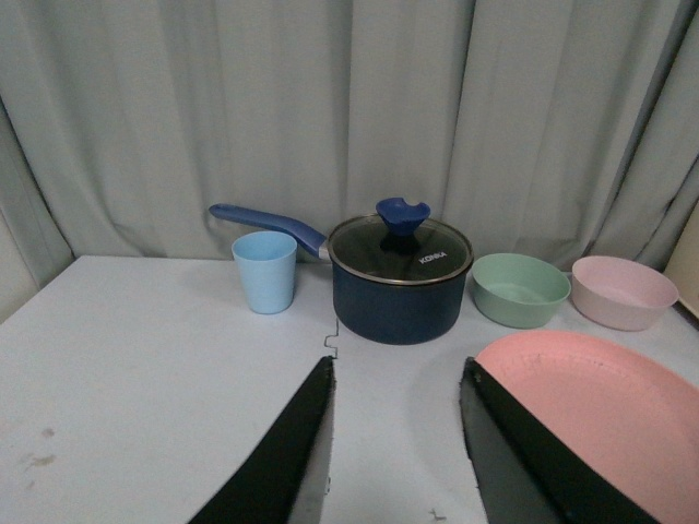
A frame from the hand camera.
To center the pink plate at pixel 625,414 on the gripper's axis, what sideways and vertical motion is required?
right by 0.253 m, down by 0.255 m

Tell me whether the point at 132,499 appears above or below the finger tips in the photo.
below

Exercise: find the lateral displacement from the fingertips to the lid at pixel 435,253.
right by 0.087 m

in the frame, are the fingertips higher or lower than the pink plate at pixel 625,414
higher

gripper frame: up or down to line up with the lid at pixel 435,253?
down

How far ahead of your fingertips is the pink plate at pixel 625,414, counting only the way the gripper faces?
0.208 m

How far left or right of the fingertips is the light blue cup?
left by 0.108 m

